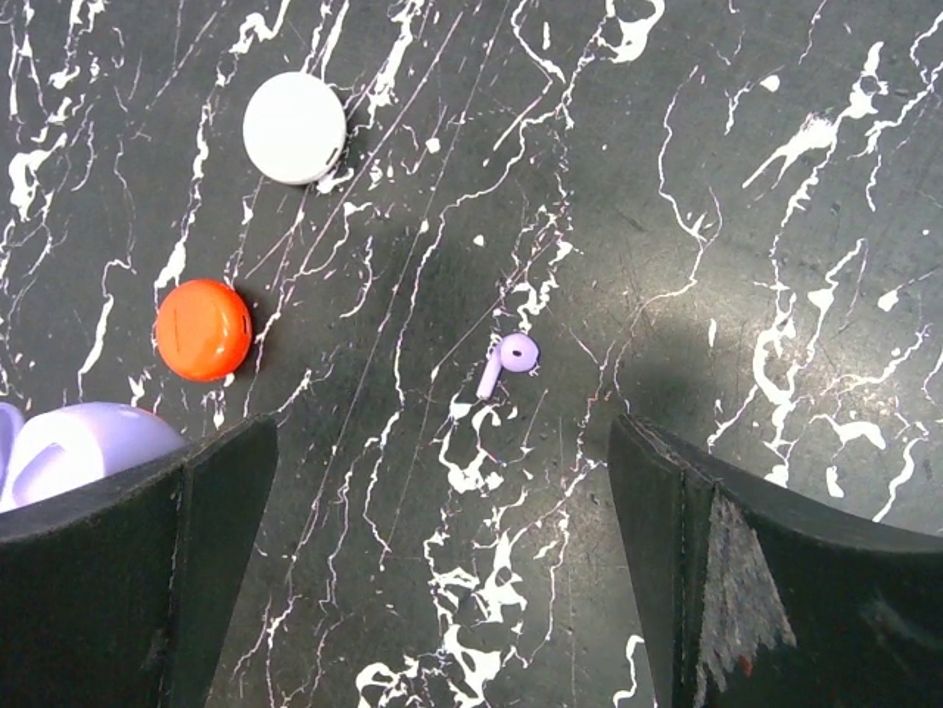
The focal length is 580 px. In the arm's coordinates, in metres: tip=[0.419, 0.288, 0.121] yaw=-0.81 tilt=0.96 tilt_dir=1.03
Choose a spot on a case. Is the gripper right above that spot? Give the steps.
Case: at (74, 450)
Spot straight below the gripper: (534, 406)
Offset right in the image ≈ -0.037 m
Offset up in the image ≈ 0.000 m
Image right, in the arm's axes = (cos(yaw), sin(yaw)) = (cos(-0.81), sin(-0.81)) = (0.689, -0.724)
Image up, in the arm's axes = (-sin(yaw), cos(yaw)) = (0.724, 0.689)
Move = offset right × image right + offset up × image up = -0.037 × (0.689, -0.724) + 0.000 × (0.724, 0.689) = (-0.025, 0.027) m
New position = tip + move = (0.419, 0.288) + (-0.025, 0.027) = (0.394, 0.315) m
Length of the move = √((-0.025)² + 0.027²) = 0.037 m
Lined up (within 0.02 m)? 0.037 ≥ 0.02, so no
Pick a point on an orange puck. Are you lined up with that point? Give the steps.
Orange puck: at (202, 328)
Spot straight below the gripper: (534, 406)
Offset right in the image ≈ -0.154 m
Offset up in the image ≈ 0.036 m
Image right, in the arm's axes = (cos(yaw), sin(yaw)) = (cos(-0.81), sin(-0.81)) = (0.689, -0.724)
Image up, in the arm's axes = (-sin(yaw), cos(yaw)) = (0.724, 0.689)
Move = offset right × image right + offset up × image up = -0.154 × (0.689, -0.724) + 0.036 × (0.724, 0.689) = (-0.080, 0.136) m
New position = tip + move = (0.419, 0.288) + (-0.080, 0.136) = (0.339, 0.424) m
Length of the move = √((-0.080)² + 0.136²) = 0.158 m
Lined up (within 0.02 m)? 0.158 ≥ 0.02, so no
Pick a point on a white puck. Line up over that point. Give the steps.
White puck: at (295, 129)
Spot straight below the gripper: (534, 406)
Offset right in the image ≈ -0.102 m
Offset up in the image ≈ 0.123 m
Image right, in the arm's axes = (cos(yaw), sin(yaw)) = (cos(-0.81), sin(-0.81)) = (0.689, -0.724)
Image up, in the arm's axes = (-sin(yaw), cos(yaw)) = (0.724, 0.689)
Move = offset right × image right + offset up × image up = -0.102 × (0.689, -0.724) + 0.123 × (0.724, 0.689) = (0.019, 0.159) m
New position = tip + move = (0.419, 0.288) + (0.019, 0.159) = (0.438, 0.447) m
Length of the move = √(0.019² + 0.159²) = 0.160 m
Lined up to begin with (within 0.02 m)? 0.160 ≥ 0.02, so no
